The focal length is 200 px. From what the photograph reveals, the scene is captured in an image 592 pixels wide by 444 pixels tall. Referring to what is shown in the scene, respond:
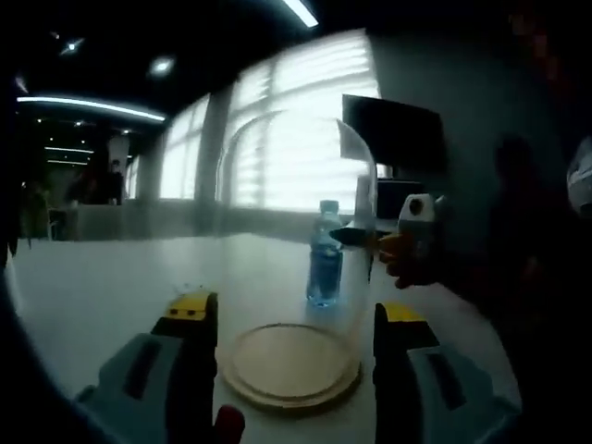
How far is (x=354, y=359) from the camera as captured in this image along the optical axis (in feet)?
0.615

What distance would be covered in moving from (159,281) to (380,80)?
1.783m

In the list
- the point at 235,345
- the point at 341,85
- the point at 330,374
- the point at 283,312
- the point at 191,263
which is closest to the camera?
the point at 330,374

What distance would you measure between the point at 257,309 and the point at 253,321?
4.6 cm

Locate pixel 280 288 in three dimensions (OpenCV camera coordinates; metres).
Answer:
(-0.051, 0.182, 0.457)

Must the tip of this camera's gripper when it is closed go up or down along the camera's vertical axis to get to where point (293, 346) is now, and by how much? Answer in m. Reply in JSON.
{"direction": "down", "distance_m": 0.124}

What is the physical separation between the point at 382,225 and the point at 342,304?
0.585 m

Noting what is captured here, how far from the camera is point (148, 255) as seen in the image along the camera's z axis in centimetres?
54.2

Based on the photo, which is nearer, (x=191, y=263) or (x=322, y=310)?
(x=322, y=310)

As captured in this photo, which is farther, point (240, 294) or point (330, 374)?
point (240, 294)

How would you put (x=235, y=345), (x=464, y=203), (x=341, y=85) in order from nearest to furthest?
(x=235, y=345) < (x=464, y=203) < (x=341, y=85)

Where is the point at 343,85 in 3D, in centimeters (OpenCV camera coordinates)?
(36.2, -109.9, 138.6)

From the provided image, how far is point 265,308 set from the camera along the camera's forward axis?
13.66 inches

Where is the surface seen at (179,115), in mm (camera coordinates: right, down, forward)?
(-2519, -2055, 3107)

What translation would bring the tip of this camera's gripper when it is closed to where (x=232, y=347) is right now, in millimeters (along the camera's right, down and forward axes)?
(-85, 120, 72)

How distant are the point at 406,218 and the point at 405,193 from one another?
2.554 ft

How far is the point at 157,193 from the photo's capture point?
3298 millimetres

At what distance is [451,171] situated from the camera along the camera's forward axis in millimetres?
904

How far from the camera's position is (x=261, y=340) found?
8.71 inches

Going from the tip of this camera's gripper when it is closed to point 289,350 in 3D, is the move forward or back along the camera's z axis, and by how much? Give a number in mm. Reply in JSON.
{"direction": "forward", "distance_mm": 83}

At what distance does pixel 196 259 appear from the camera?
610 millimetres

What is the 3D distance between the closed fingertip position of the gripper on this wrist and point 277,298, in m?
0.309

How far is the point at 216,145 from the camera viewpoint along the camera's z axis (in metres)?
2.260

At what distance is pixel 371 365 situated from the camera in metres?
0.185

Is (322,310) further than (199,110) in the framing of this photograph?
No

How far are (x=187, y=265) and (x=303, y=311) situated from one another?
1.335ft

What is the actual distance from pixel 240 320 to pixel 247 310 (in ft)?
0.142
